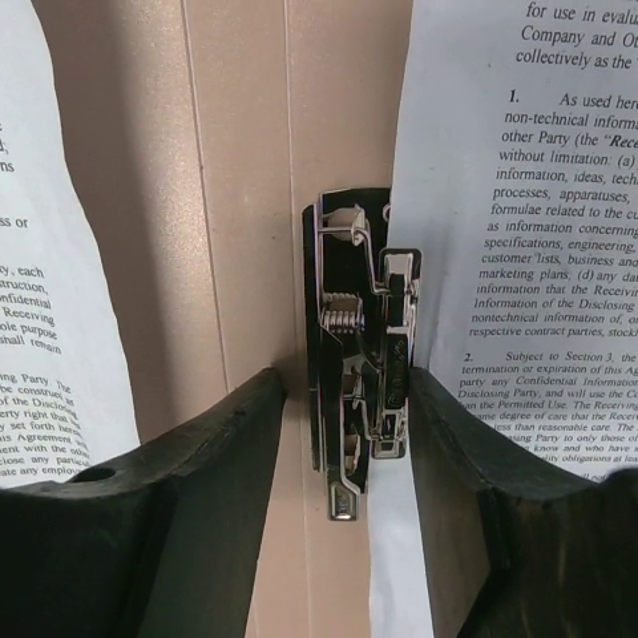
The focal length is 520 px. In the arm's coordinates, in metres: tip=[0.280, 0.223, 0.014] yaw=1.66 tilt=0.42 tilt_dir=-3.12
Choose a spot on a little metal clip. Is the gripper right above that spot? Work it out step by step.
Little metal clip: pixel (360, 285)
Where the gripper would land: (342, 381)
Gap right in the picture ≈ 0.006 m
Gap up in the picture ≈ 0.029 m
Picture right, in the arm's axes = (cos(yaw), sin(yaw)) = (cos(1.66), sin(1.66)) = (-0.089, 0.996)
Picture up, in the arm's axes = (-sin(yaw), cos(yaw)) = (-0.996, -0.089)
Move = gap right × picture right + gap up × picture up = 0.006 × (-0.089, 0.996) + 0.029 × (-0.996, -0.089) = (-0.029, 0.003) m
New position = tip + move = (0.280, 0.223) + (-0.029, 0.003) = (0.251, 0.226) m
Distance to move = √((-0.029)² + 0.003²) = 0.029 m
Lined up (within 0.02 m)? 0.029 ≥ 0.02, so no
